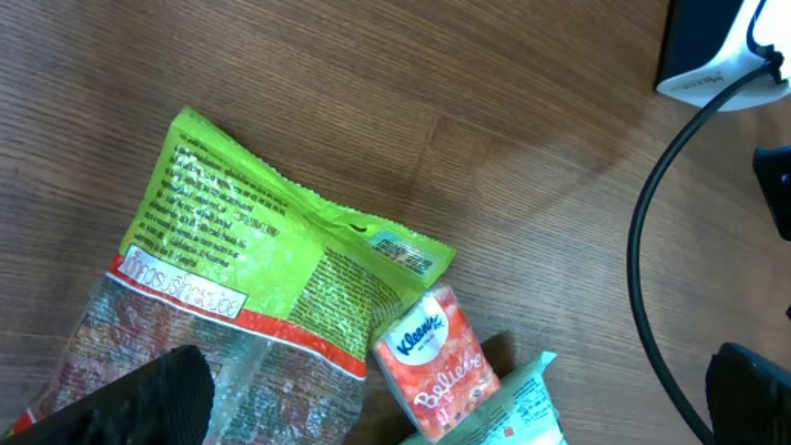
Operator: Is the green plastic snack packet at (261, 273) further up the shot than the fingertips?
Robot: Yes.
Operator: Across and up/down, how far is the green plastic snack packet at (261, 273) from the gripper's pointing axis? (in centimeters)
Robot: To line the gripper up with the green plastic snack packet at (261, 273) in its own frame, it should move 8.3 cm left and 4.9 cm down.
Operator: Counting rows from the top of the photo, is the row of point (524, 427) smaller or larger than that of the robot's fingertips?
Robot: The row number is larger for point (524, 427).
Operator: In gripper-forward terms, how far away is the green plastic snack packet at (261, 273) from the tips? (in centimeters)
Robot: 10.2 cm along the approach axis.
